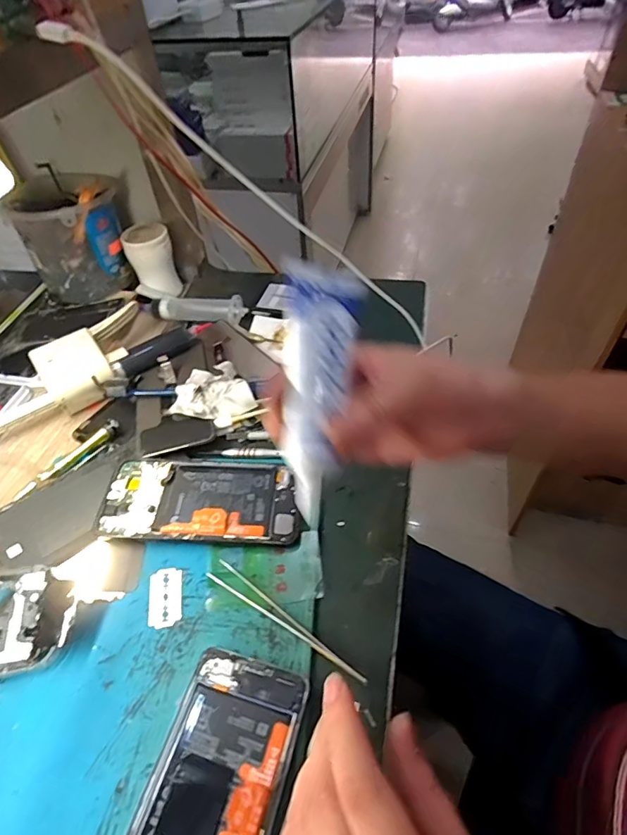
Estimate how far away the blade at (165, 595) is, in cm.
34.2
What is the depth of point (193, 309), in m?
0.550
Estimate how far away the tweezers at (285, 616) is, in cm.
32.3
